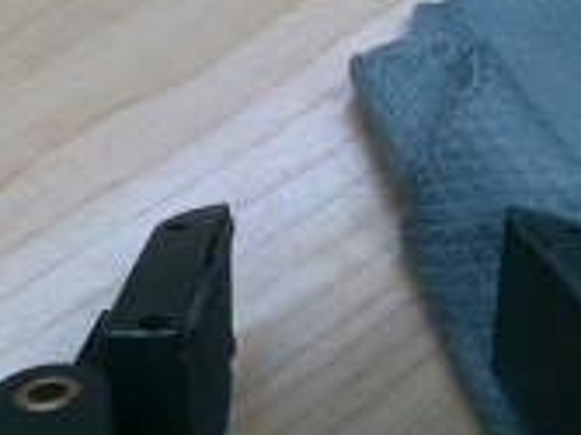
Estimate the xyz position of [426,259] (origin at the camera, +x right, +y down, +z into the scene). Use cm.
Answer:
(1.9, 0.6, 10.8)

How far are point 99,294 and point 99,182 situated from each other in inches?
0.80

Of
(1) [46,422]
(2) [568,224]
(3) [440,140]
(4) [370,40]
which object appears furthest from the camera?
(4) [370,40]

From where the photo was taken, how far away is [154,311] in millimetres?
76

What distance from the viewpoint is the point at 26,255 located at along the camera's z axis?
0.124 metres

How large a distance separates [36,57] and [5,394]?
8.8cm

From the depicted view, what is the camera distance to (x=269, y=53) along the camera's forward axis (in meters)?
0.140

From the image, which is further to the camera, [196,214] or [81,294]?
[81,294]

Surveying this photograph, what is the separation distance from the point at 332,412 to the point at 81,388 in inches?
2.02

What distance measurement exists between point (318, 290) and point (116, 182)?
3.9 centimetres

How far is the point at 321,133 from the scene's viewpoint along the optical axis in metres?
0.133

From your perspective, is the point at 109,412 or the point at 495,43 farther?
the point at 495,43

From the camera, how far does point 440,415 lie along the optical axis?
11.2 centimetres

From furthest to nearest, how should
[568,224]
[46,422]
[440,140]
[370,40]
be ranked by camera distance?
[370,40] > [440,140] > [568,224] > [46,422]

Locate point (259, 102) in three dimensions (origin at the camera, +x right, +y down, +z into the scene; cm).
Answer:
(-0.6, -2.1, 13.6)

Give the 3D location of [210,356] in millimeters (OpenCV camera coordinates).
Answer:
(-9, 15, 83)

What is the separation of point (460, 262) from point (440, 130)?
23mm

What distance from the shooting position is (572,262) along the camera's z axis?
80 millimetres

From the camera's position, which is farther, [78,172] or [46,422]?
[78,172]

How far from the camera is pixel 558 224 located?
91 mm

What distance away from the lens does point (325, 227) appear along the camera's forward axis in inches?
4.92

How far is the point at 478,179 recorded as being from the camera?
107 millimetres

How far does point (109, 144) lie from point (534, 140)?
7.1cm
